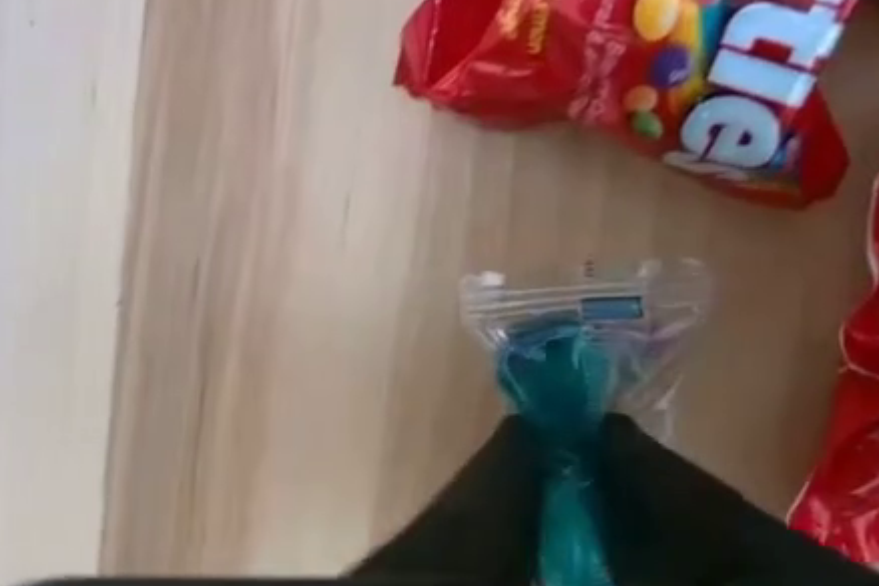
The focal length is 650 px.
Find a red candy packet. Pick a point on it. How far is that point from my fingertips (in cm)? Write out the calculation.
Where the fingertips would meet: at (563, 450), depth ≈ 11.0 cm
Red candy packet: at (661, 55), depth ≈ 7.4 cm
Ahead = object depth - fingertip depth = 7.4 - 11.0 = -3.6 cm
Right of the fingertips ≈ 0.8 cm
Down from the fingertips ≈ -5.1 cm
Total distance = √(ahead² + right² + down²) = √((-3.6)² + 0.8² + (-5.1)²) = 6.3 cm
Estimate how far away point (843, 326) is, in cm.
9.1
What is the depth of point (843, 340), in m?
0.09
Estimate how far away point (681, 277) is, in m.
0.10
